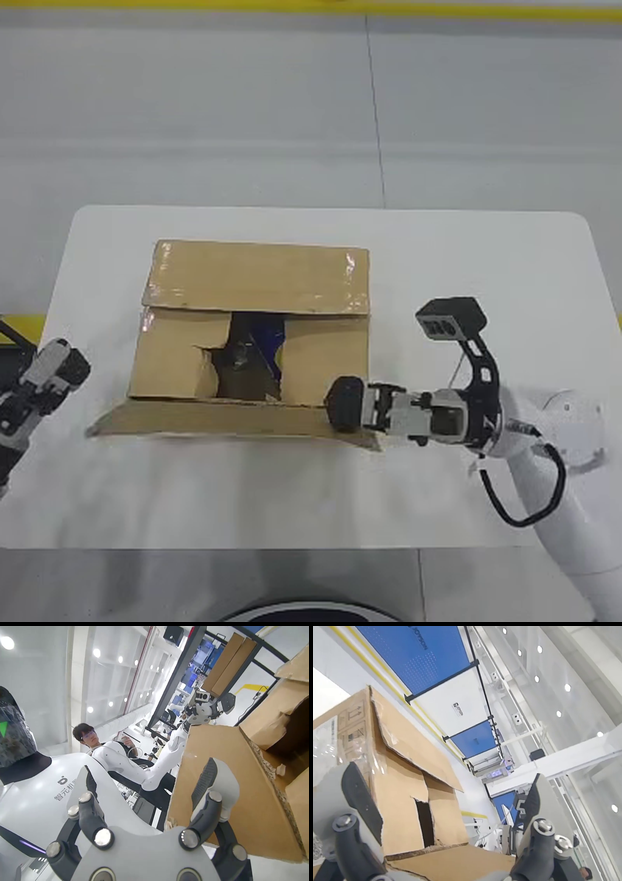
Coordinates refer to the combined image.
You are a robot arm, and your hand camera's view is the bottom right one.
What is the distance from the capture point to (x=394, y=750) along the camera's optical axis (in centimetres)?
22.1

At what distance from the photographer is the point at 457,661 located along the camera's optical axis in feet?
7.91

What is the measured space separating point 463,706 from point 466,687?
1.359ft

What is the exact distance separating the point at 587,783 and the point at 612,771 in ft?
3.07

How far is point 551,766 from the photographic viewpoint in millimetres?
5291

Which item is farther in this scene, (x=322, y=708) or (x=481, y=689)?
(x=481, y=689)

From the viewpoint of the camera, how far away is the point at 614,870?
201.74 inches

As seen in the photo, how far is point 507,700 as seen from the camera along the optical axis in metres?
6.53

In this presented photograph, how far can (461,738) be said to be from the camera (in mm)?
3973

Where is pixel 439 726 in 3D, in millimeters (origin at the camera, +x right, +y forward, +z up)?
(-526, 3480, 514)

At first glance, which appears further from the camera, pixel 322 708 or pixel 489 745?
pixel 489 745

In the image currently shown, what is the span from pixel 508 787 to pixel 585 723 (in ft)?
8.98

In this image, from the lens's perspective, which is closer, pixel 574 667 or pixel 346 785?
pixel 346 785

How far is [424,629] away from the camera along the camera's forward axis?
6.482 ft

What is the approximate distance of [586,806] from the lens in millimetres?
5861

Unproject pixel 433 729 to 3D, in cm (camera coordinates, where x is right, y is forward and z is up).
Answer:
(-63.9, 345.3, 45.6)

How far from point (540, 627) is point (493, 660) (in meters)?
1.64
